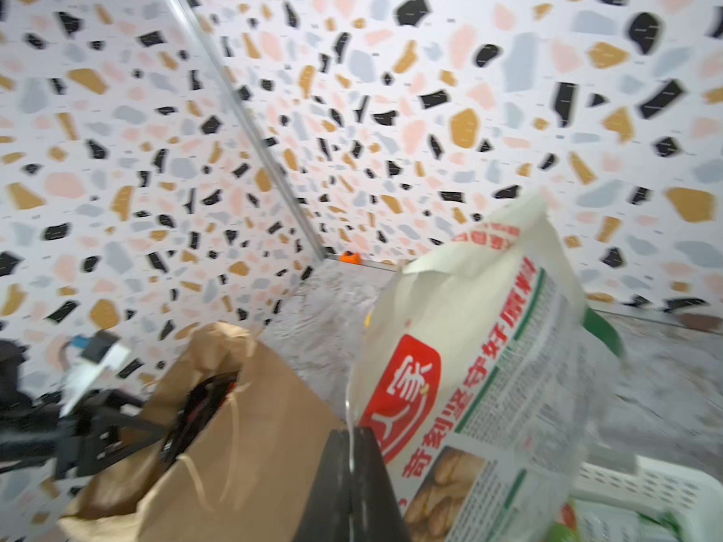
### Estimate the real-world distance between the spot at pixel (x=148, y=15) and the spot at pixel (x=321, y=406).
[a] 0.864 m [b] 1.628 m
a

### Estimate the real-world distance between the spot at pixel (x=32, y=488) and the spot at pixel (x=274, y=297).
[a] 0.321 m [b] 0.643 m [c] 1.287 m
b

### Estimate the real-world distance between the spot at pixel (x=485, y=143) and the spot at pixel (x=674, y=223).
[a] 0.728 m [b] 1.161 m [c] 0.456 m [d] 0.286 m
d

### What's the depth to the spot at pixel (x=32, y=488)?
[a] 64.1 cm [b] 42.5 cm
a

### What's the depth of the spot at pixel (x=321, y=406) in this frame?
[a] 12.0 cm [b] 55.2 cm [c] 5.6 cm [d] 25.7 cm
b

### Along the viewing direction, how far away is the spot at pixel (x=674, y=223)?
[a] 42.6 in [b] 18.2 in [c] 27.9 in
b

